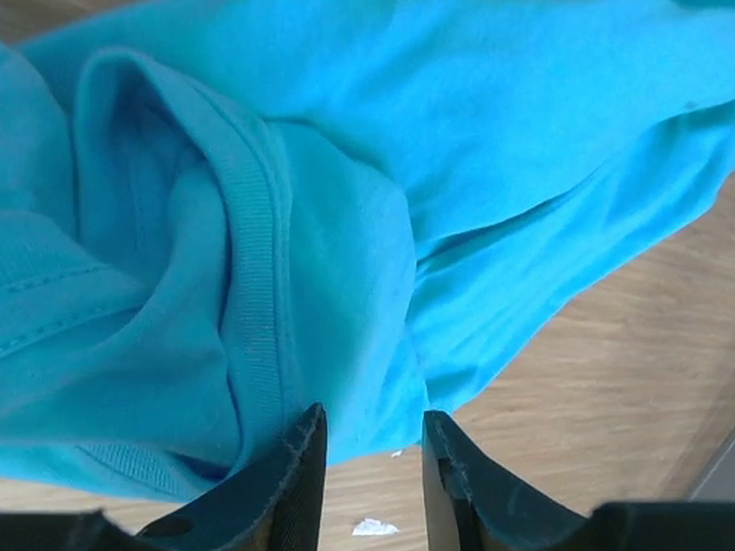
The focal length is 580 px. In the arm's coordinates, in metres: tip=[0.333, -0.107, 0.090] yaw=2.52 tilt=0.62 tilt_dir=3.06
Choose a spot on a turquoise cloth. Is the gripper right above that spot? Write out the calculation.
Turquoise cloth: at (218, 211)
Where the gripper would land: (349, 383)
Error right in the image: about -0.024 m
Error up in the image: about 0.049 m
Image right, in the arm's axes = (cos(yaw), sin(yaw)) = (cos(2.52), sin(2.52)) = (-0.813, 0.582)
Image up, in the arm's axes = (-sin(yaw), cos(yaw)) = (-0.582, -0.813)
Move = error right * image right + error up * image up = -0.024 * (-0.813, 0.582) + 0.049 * (-0.582, -0.813) = (-0.009, -0.054) m
New position = tip + move = (0.333, -0.107) + (-0.009, -0.054) = (0.324, -0.161) m
Distance to move = sqrt((-0.009)^2 + (-0.054)^2) = 0.055 m
Lined up (within 0.02 m)? 0.055 >= 0.02, so no
